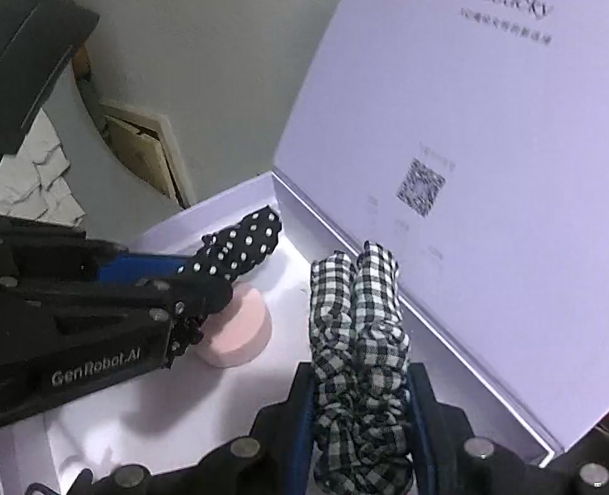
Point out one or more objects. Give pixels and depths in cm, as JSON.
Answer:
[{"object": "pink round puff", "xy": [240, 335], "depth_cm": 20.7}, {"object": "raised lid", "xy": [552, 215], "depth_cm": 11.1}]

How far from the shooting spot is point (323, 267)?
0.143m

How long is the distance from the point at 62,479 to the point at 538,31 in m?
0.331

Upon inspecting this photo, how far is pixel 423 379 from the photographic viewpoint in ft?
0.338

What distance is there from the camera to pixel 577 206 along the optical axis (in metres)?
0.103

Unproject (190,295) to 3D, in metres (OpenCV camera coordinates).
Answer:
(-0.050, 0.020, 0.161)

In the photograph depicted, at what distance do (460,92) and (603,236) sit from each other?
0.260 ft

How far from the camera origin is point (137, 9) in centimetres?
56.5

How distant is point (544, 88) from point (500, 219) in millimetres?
52

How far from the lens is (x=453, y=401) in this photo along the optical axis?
15.8 centimetres

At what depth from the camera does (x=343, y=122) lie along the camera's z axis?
0.633 ft

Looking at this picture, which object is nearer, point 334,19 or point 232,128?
point 334,19

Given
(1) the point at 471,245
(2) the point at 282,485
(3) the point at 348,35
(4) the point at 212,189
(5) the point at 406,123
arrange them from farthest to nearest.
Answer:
1. (4) the point at 212,189
2. (3) the point at 348,35
3. (5) the point at 406,123
4. (1) the point at 471,245
5. (2) the point at 282,485

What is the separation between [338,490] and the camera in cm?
8.6

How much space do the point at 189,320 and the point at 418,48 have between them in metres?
0.162

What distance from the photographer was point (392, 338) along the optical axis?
0.379 feet

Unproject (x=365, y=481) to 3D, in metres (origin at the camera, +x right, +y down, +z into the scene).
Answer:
(0.014, 0.060, 0.086)

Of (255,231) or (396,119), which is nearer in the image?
(396,119)
